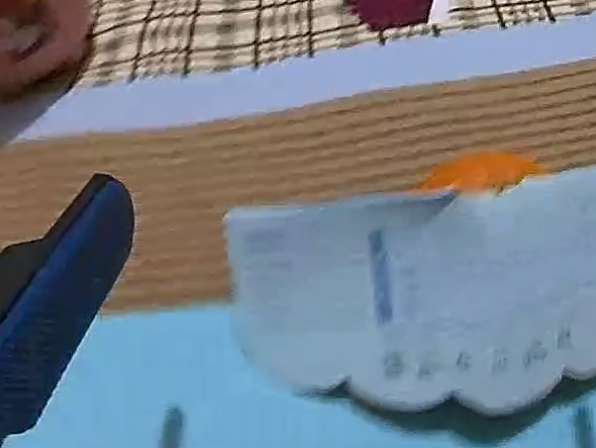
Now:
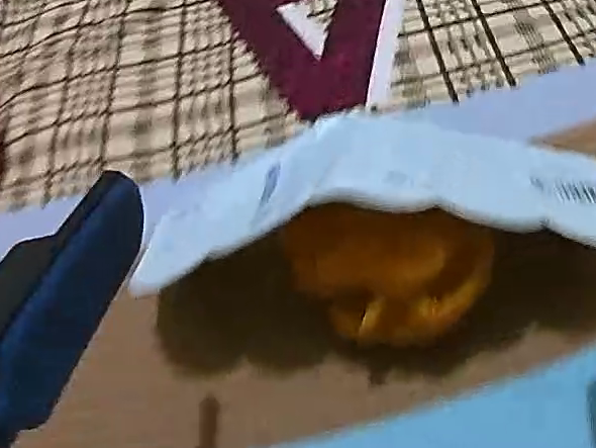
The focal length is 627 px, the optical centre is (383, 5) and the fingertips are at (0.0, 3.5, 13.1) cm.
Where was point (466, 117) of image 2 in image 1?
[513, 40]
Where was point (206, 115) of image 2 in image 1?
[286, 22]
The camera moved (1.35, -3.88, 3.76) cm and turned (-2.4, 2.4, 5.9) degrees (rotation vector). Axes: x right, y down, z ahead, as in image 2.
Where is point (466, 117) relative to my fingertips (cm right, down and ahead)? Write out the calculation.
Same point in image 1: (513, 40)
Lens distortion: small
With the camera's turn undone = (513, 40) rotated by (2.4, -2.4, -5.9) degrees = (487, 1)
Parallax in y = 1 - 117 = -116 px
Pixels from centre = 1 - 5 = -4 px
Depth = (focal length * move down - pixels from centre * move ahead) / parallax = (627 * (-3.88) - (-4) * 3.76) / (-116) = (-2432.76 - (-15.04)) / (-116) = -2417.72 / (-116) = 20.8 cm
Right of the camera = (x - centre x) * depth / focal length = (466 - 383) * 20.8 / 627 = 2.8 cm
Down from the camera = (y - centre y) * depth / focal length = (117 - 5) * 20.8 / 627 = 3.7 cm
Offset = (right, down, depth) - fingertips = (2.8, 3.7, 20.8) - (0.0, 3.5, 13.1) = (2.8, 0.2, 7.7) cm
If I closed now, would that point be between the fingertips? no
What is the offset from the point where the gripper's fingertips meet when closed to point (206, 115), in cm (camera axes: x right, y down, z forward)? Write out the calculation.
Same point in image 1: (286, 22)
Lens distortion: small
With the camera's turn undone = (286, 22) rotated by (2.4, -2.4, -5.9) degrees = (260, 7)
Parallax in y = 7 - 115 = -108 px
Pixels from centre = 7 - 5 = 2 px
Depth = (focal length * move down - pixels from centre * move ahead) / parallax = (627 * (-3.88) - 2 * 3.76) / (-108) = (-2432.76 - 7.52) / (-108) = -2440.28 / (-108) = 22.6 cm
Right of the camera: about -6.6 cm
Down from the camera: about 4.1 cm
Offset = (right, down, depth) - fingertips = (-6.6, 4.1, 22.6) - (0.0, 3.5, 13.1) = (-6.6, 0.6, 9.5) cm
If I closed now, would that point be between the fingertips? no
